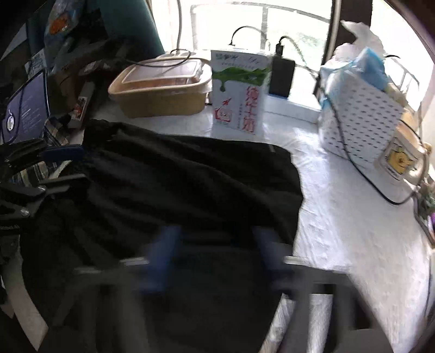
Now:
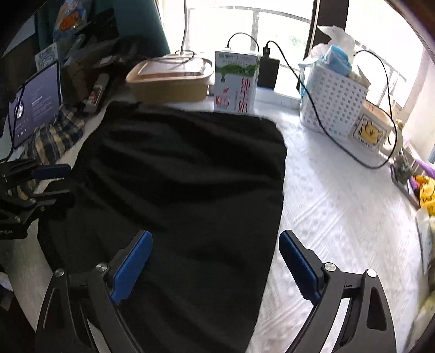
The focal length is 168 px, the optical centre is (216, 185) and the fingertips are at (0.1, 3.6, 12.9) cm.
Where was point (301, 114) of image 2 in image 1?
[321, 132]
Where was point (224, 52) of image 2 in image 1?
[222, 51]
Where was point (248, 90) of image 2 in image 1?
[255, 102]
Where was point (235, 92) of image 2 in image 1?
[239, 105]
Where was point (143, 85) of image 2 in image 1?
[128, 97]
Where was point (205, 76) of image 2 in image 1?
[201, 83]
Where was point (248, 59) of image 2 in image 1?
[255, 61]
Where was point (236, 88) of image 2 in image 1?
[240, 99]
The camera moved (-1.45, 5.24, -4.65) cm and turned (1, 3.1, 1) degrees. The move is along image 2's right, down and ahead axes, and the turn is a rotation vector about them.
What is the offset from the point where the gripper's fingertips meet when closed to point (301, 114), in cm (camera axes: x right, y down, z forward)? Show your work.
Same point in image 1: (321, 132)
Lens distortion: too large to triangulate
Depth by eye ≈ 25.2 cm
Right of the camera ≈ 15.2 cm
Down from the camera ≈ -12.6 cm
From the fingertips = (right, down, depth) - fingertips = (15.2, -12.6, 25.2) - (0.1, 3.6, 12.9) = (15.1, -16.2, 12.3) cm
Between the fingers? no
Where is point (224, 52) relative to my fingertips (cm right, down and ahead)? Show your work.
Same point in image 1: (222, 51)
Lens distortion: too large to triangulate
Depth by eye ≈ 18.4 cm
Right of the camera ≈ 1.1 cm
Down from the camera ≈ -19.1 cm
From the fingertips = (right, down, depth) - fingertips = (1.1, -19.1, 18.4) - (0.1, 3.6, 12.9) = (1.0, -22.7, 5.5) cm
Between the fingers? no
